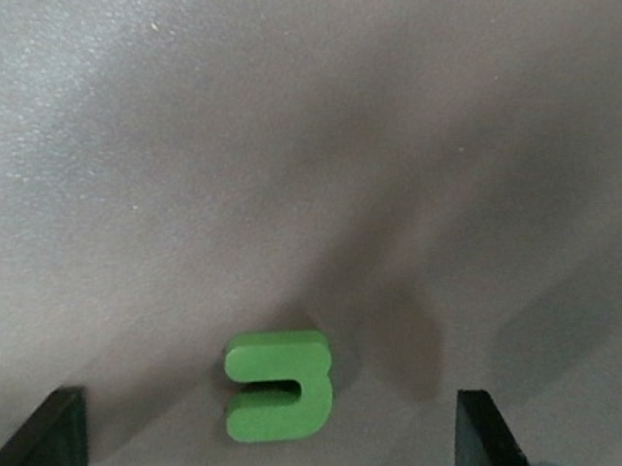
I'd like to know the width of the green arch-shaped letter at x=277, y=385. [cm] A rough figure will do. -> 2 centimeters
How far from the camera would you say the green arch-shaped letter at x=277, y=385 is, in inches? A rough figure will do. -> 6 inches
